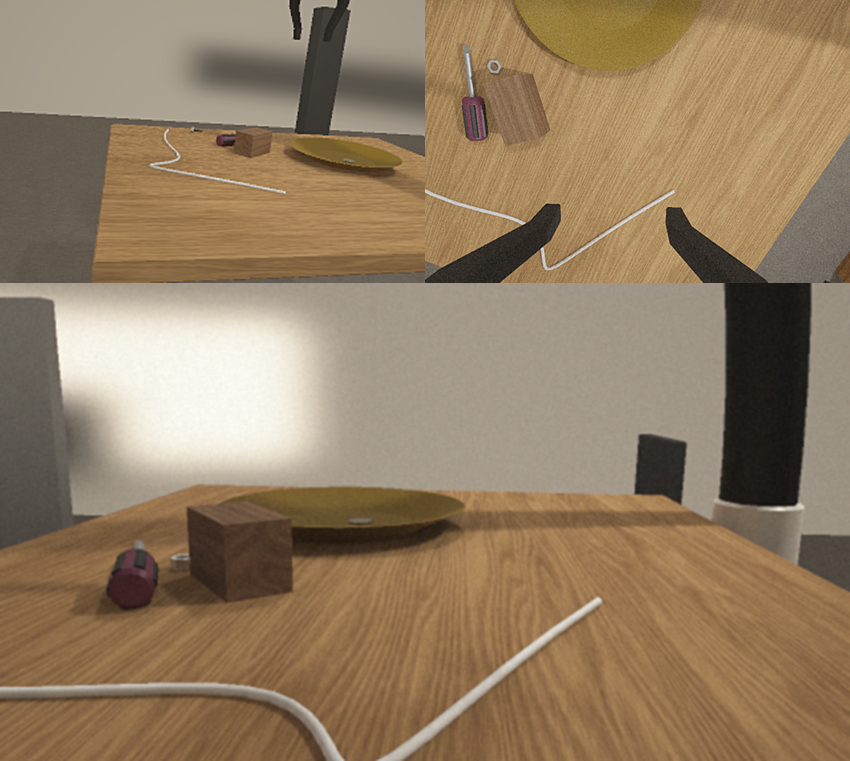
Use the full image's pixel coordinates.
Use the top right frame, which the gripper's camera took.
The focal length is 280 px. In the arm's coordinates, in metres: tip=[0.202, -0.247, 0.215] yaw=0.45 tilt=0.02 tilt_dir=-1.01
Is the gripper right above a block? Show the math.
Block: pixel (517, 108)
Where the gripper would land: (626, 127)
Error right in the image ≈ -0.131 m
Error up in the image ≈ 0.031 m
Image right, in the arm's axes = (cos(yaw), sin(yaw)) = (cos(0.45), sin(0.45)) = (0.900, 0.435)
Image up, in the arm's axes = (-sin(yaw), cos(yaw)) = (-0.435, 0.900)
Move = error right × image right + error up × image up = -0.131 × (0.900, 0.435) + 0.031 × (-0.435, 0.900) = (-0.131, -0.029) m
Target = tip + move = (0.202, -0.247) + (-0.131, -0.029) = (0.071, -0.276) m
Distance to move = √((-0.131)² + (-0.029)²) = 0.134 m
Lined up (within 0.02 m)? 0.134 ≥ 0.02, so no
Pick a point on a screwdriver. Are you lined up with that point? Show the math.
Screwdriver: pixel (472, 104)
Where the gripper would land: (626, 127)
Error right in the image ≈ -0.198 m
Error up in the image ≈ 0.030 m
Image right, in the arm's axes = (cos(yaw), sin(yaw)) = (cos(0.45), sin(0.45)) = (0.900, 0.435)
Image up, in the arm's axes = (-sin(yaw), cos(yaw)) = (-0.435, 0.900)
Move = error right × image right + error up × image up = -0.198 × (0.900, 0.435) + 0.030 × (-0.435, 0.900) = (-0.191, -0.059) m
Target = tip + move = (0.202, -0.247) + (-0.191, -0.059) = (0.011, -0.306) m
Distance to move = √((-0.191)² + (-0.059)²) = 0.200 m
Lined up (within 0.02 m)? 0.200 ≥ 0.02, so no
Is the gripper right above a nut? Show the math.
Nut: pixel (491, 66)
Where the gripper would land: (626, 127)
Error right in the image ≈ -0.180 m
Error up in the image ≈ 0.079 m
Image right, in the arm's axes = (cos(yaw), sin(yaw)) = (cos(0.45), sin(0.45)) = (0.900, 0.435)
Image up, in the arm's axes = (-sin(yaw), cos(yaw)) = (-0.435, 0.900)
Move = error right × image right + error up × image up = -0.180 × (0.900, 0.435) + 0.079 × (-0.435, 0.900) = (-0.196, -0.007) m
Target = tip + move = (0.202, -0.247) + (-0.196, -0.007) = (0.006, -0.254) m
Distance to move = √((-0.196)² + (-0.007)²) = 0.196 m
Lined up (within 0.02 m)? 0.196 ≥ 0.02, so no
